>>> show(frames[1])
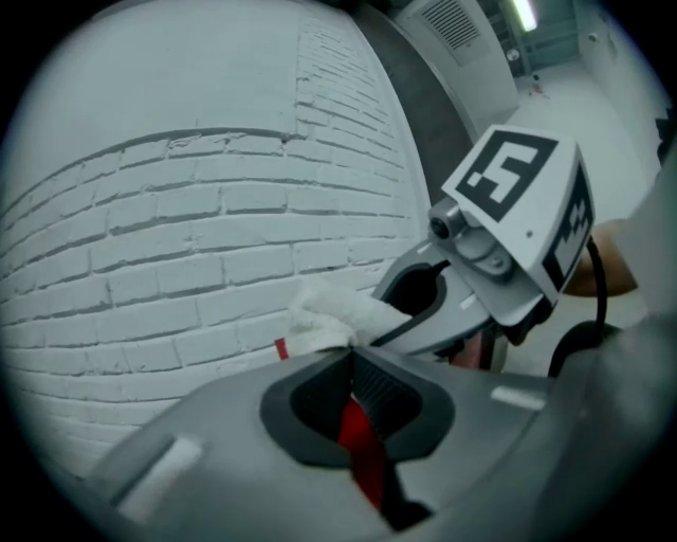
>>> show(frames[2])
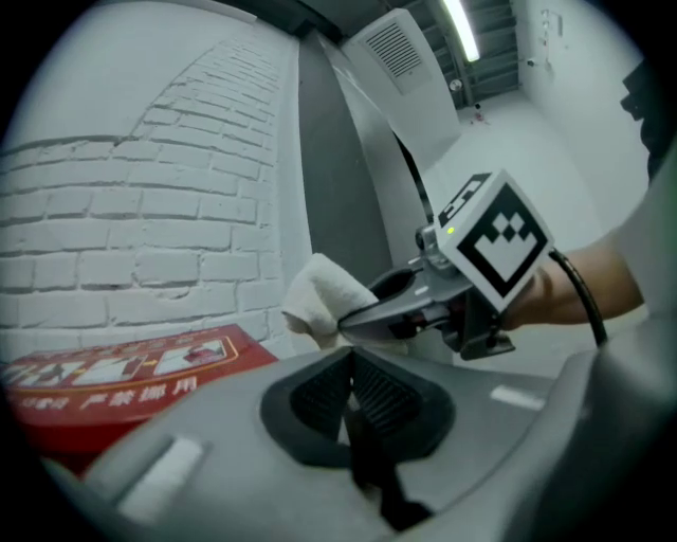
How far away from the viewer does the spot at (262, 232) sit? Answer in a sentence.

The spot at (262, 232) lies at roughly 0.330 m from the camera.

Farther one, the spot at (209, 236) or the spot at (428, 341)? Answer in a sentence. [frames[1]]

Looking at the spot at (209, 236) and the spot at (428, 341), the one further back is the spot at (209, 236).

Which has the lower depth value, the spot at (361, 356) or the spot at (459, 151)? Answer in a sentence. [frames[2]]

Out of the spot at (361, 356) and the spot at (459, 151), closest to the camera is the spot at (361, 356).

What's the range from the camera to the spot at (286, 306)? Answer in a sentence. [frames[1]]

The depth of the spot at (286, 306) is 0.289 m.

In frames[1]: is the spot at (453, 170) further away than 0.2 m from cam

Yes

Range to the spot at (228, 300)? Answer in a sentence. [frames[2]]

Measured from the camera, the spot at (228, 300) is 0.257 m away.

